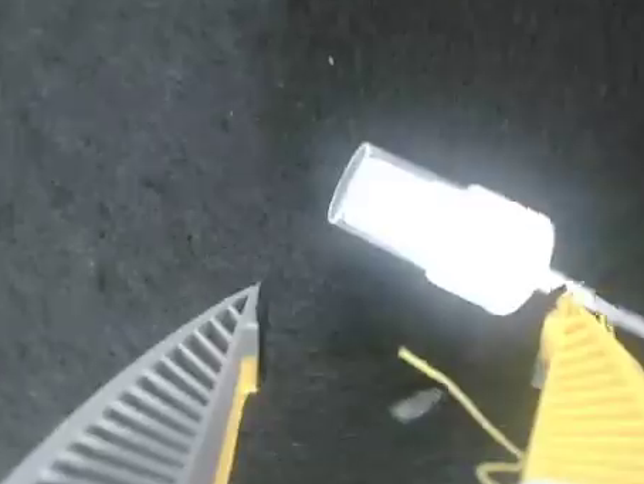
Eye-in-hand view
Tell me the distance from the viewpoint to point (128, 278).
around 5.9 inches
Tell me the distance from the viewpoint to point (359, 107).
around 5.2 inches
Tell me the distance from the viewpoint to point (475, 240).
around 5.1 inches
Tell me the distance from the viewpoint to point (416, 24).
around 4.9 inches
